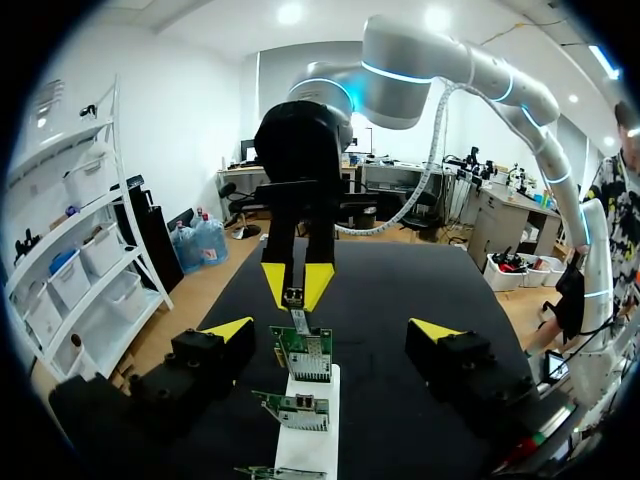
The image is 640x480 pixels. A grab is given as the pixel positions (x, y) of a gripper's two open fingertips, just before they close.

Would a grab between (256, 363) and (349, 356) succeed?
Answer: No

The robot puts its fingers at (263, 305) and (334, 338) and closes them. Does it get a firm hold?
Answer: Yes

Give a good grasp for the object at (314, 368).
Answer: [[258, 321], [337, 317]]

